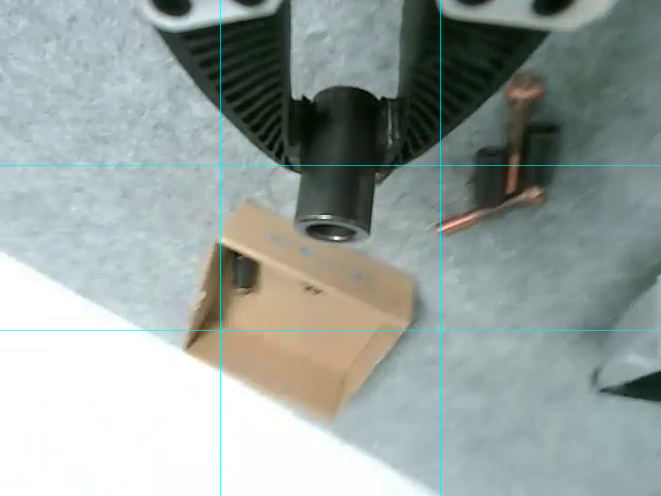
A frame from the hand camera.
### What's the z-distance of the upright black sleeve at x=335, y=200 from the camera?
About 4.0 in

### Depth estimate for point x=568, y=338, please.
About 14.3 in

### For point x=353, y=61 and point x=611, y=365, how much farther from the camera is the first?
About 2.7 in

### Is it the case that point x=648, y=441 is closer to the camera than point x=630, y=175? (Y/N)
N

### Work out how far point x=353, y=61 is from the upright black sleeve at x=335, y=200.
About 8.0 in

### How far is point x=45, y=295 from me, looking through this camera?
About 18.9 in

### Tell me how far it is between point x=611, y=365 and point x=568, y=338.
About 6.5 in

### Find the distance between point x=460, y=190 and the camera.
About 12.3 in

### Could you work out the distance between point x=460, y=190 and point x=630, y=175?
About 3.8 in

